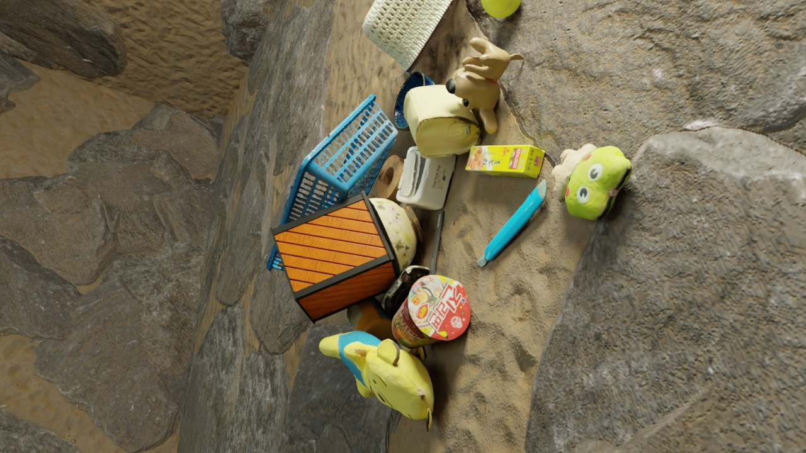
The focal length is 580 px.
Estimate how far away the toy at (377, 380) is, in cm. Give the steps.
Endpoints: (319, 341), (433, 401)
Real size ≈ 20.2 cm
Size in pixels = √((433 − 319)² + (401 − 341)²) = 129 px
Distance from the camera = focal length × real size / size in pixels = 580 × 20.2 / 129 = 90.8 cm
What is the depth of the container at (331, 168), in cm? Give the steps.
Endpoints: (281, 225), (390, 121)
Real size ≈ 30.2 cm
Size in pixels = √((390 − 281)² + (225 − 121)²) = 151 px
Distance from the camera = focal length × real size / size in pixels = 580 × 30.2 / 151 = 116.0 cm
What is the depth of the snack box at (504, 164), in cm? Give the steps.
Endpoints: (468, 157), (542, 162)
Real size ≈ 11.0 cm
Size in pixels = √((542 − 468)² + (162 − 157)²) = 74 px
Distance from the camera = focal length × real size / size in pixels = 580 × 11.0 / 74 = 86.2 cm
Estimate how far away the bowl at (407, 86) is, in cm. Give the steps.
Endpoints: (424, 74), (395, 127)
Real size ≈ 11.4 cm
Size in pixels = √((424 − 395)² + (127 − 74)²) = 60 px
Distance from the camera = focal length × real size / size in pixels = 580 × 11.4 / 60 = 110.2 cm
